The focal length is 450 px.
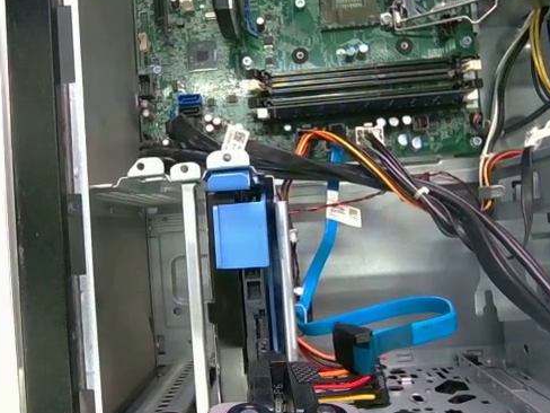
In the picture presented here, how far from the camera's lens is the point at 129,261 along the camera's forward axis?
28.5 centimetres

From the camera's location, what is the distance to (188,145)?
279 mm

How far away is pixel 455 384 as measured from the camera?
0.291m

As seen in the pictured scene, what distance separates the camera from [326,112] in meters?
0.311

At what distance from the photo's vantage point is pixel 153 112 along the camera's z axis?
12.82 inches

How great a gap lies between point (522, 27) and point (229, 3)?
8.23 inches

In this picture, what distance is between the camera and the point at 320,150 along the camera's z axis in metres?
0.318

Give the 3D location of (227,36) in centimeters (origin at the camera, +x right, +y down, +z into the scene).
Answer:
(-3.2, -11.4, 29.9)

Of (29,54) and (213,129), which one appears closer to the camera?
(29,54)

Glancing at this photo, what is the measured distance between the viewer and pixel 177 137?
288 millimetres

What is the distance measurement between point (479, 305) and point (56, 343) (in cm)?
23.9

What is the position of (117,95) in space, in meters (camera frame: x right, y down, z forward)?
(-0.096, -0.068, 0.268)

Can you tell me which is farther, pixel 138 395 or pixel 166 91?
pixel 166 91

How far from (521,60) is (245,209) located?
0.860ft

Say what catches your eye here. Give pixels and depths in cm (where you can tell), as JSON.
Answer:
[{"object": "motherboard", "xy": [344, 34], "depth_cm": 33.0}, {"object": "drive cage", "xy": [151, 173], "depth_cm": 18.3}, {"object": "red-orange-black power lead", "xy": [339, 385], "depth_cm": 17.5}, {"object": "blue data cable", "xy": [432, 330]}, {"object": "disk", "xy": [237, 226], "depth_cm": 18.2}]

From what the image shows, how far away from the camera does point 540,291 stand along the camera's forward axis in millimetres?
224

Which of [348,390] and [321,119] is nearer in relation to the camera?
[348,390]

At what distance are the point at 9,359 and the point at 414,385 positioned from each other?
304 millimetres
